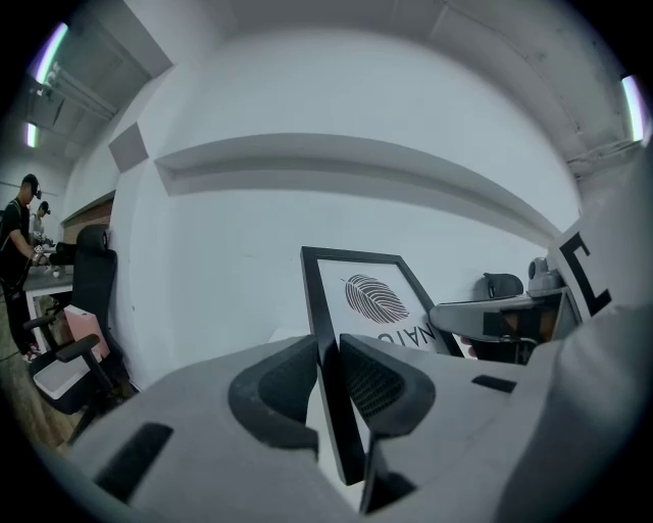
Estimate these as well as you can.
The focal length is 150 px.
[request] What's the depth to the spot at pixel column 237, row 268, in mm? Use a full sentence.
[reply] Looking through the camera, the spot at pixel column 237, row 268 is about 613mm away.
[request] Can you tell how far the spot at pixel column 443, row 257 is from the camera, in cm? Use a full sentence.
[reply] In this image, the depth of the spot at pixel column 443, row 257 is roughly 61.4cm.
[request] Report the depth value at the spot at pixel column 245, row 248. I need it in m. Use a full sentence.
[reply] The spot at pixel column 245, row 248 has a depth from the camera of 0.613m.
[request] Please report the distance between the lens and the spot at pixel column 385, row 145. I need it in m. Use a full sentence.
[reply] From where the picture was taken, the spot at pixel column 385, row 145 is about 0.463m away.
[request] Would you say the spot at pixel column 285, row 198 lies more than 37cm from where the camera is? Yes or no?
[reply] Yes.
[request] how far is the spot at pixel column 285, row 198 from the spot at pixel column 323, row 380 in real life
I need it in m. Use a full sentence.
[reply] The estimated distance from the spot at pixel column 285, row 198 to the spot at pixel column 323, row 380 is 0.646m.
